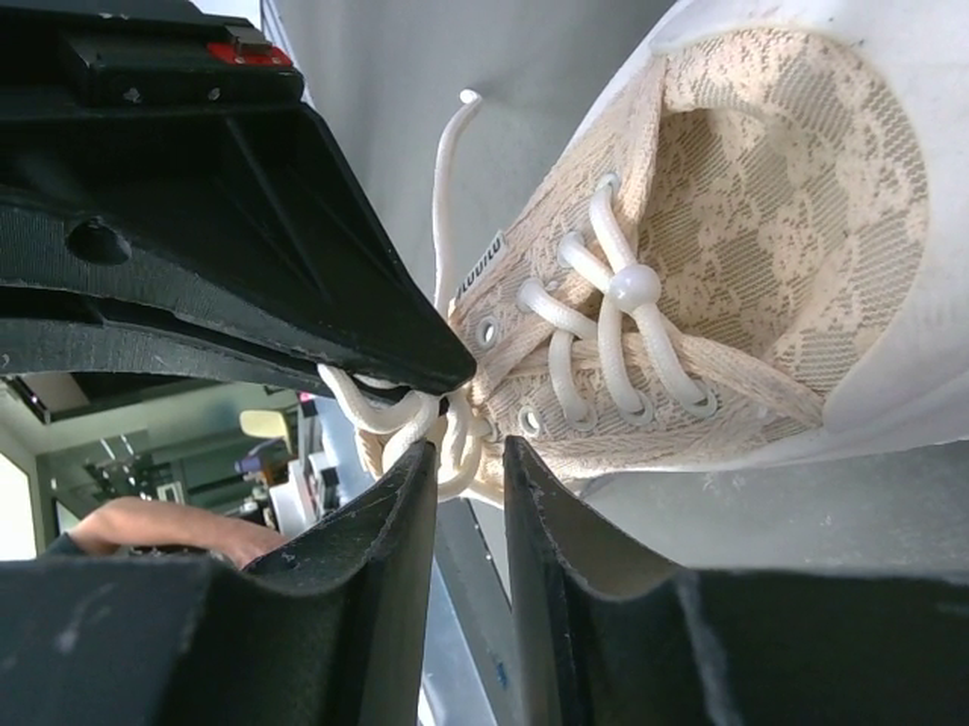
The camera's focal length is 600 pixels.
Operator: If the small white side label located at (495,248) and the shoe located at (729,288) are sorted by x with reverse=True, which ends up last, the small white side label located at (495,248) or the shoe located at (729,288)?
Robot: the small white side label
Operator: Seen from the camera, which direction should I sweep my arm to get from the shoe located at (729,288) over to the small white side label located at (495,248): right or left?
Robot: left
